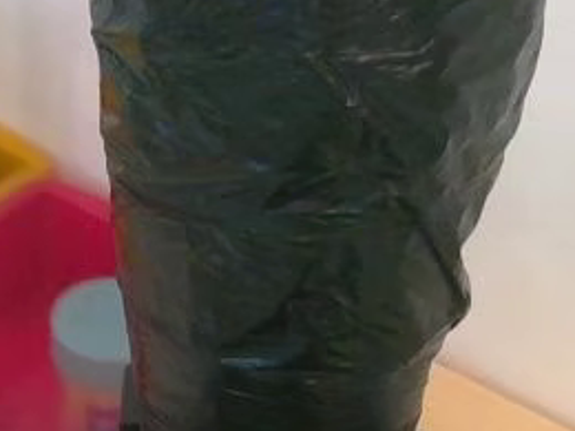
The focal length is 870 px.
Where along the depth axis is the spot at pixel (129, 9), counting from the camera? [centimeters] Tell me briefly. The range from the camera to the spot at pixel (129, 9) is 8.4 cm.
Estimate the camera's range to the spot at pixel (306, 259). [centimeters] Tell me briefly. Along the camera's viewing axis, the spot at pixel (306, 259) is 9.3 cm out.
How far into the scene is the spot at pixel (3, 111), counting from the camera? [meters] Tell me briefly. Looking through the camera, the spot at pixel (3, 111) is about 0.487 m away.
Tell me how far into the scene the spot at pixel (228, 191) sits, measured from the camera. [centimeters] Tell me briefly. The spot at pixel (228, 191) has a depth from the camera of 9.0 cm.
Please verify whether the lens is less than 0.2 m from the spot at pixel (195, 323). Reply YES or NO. YES
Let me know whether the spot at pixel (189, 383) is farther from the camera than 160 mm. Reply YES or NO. NO
